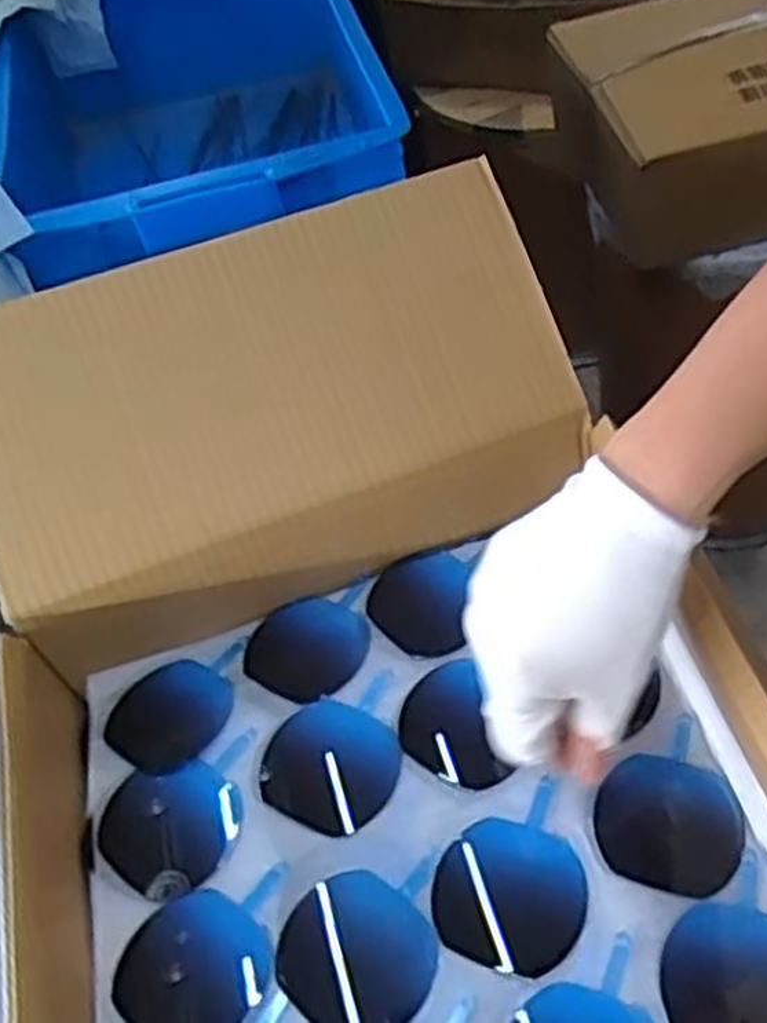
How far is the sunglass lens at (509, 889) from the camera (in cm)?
41.1
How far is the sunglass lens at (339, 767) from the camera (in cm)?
45.4
